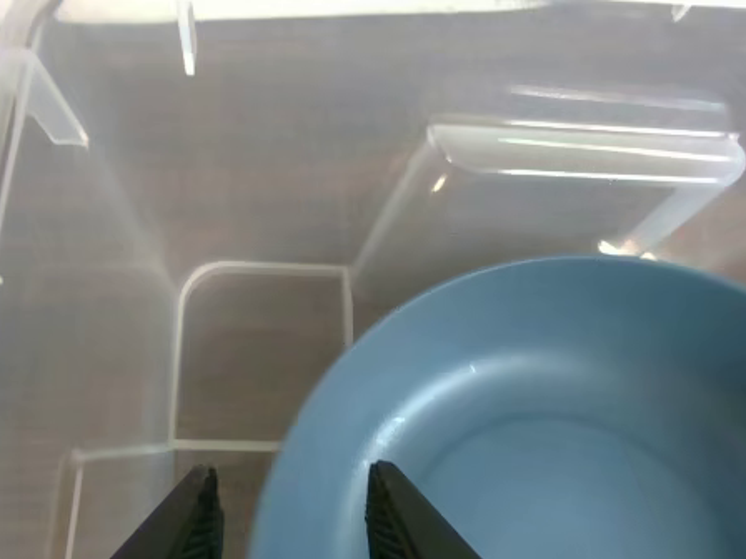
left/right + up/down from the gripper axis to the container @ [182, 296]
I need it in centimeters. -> Move 4.8cm left and 2.6cm down.
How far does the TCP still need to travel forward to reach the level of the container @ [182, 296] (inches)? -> About 5.2in along the axis.
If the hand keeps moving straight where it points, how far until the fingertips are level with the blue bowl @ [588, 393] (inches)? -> About 1.1in, forward only.
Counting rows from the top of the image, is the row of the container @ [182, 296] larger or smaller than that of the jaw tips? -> The row number is smaller for the container @ [182, 296].
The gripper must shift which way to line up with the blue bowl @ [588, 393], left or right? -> For the blue bowl @ [588, 393], it's right.
